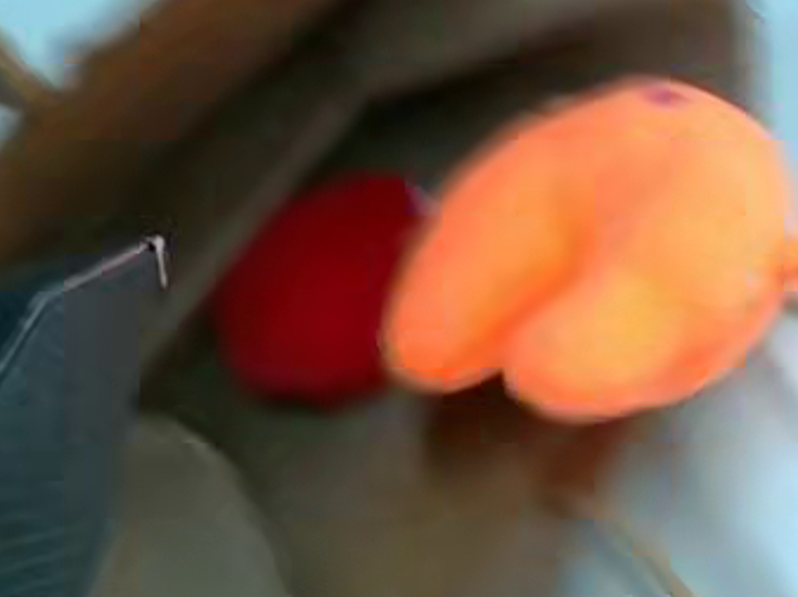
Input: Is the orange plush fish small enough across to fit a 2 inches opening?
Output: No
